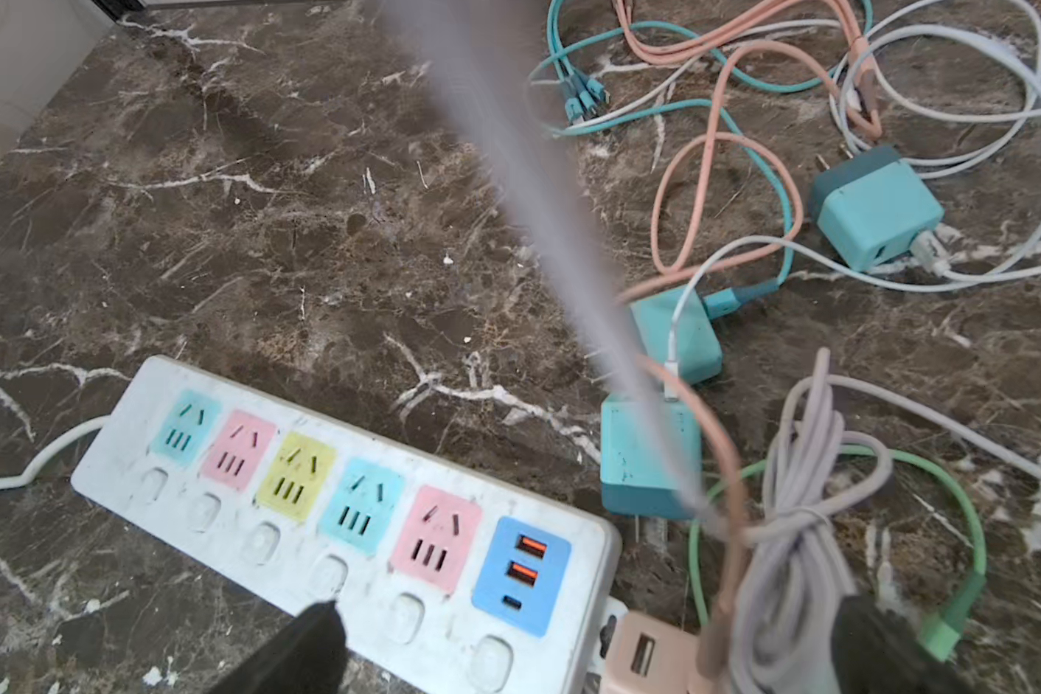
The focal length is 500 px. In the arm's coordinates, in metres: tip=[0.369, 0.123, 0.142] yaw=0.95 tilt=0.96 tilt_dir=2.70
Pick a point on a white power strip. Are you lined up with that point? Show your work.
White power strip: pixel (463, 571)
Spot straight below the gripper: (648, 618)
Offset right in the picture ≈ -0.075 m
Offset up in the picture ≈ 0.016 m
Picture right, in the arm's axes = (cos(yaw), sin(yaw)) = (cos(0.95), sin(0.95)) = (0.582, 0.813)
Picture up, in the arm's axes = (-sin(yaw), cos(yaw)) = (-0.813, 0.582)
Move = offset right × picture right + offset up × picture up = -0.075 × (0.582, 0.813) + 0.016 × (-0.813, 0.582) = (-0.057, -0.052) m
Target = tip + move = (0.369, 0.123) + (-0.057, -0.052) = (0.312, 0.071) m
Distance to move = √((-0.057)² + (-0.052)²) = 0.077 m
Lined up (within 0.02 m)? 0.077 ≥ 0.02, so no
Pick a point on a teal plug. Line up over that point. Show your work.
Teal plug: pixel (871, 202)
Spot straight below the gripper: (648, 618)
Offset right in the picture ≈ 0.113 m
Offset up in the picture ≈ 0.160 m
Picture right, in the arm's axes = (cos(yaw), sin(yaw)) = (cos(0.95), sin(0.95)) = (0.582, 0.813)
Picture up, in the arm's axes = (-sin(yaw), cos(yaw)) = (-0.813, 0.582)
Move = offset right × picture right + offset up × picture up = 0.113 × (0.582, 0.813) + 0.160 × (-0.813, 0.582) = (-0.064, 0.185) m
Target = tip + move = (0.369, 0.123) + (-0.064, 0.185) = (0.305, 0.308) m
Distance to move = √((-0.064)² + 0.185²) = 0.196 m
Lined up already (within 0.02 m)? 0.196 ≥ 0.02, so no
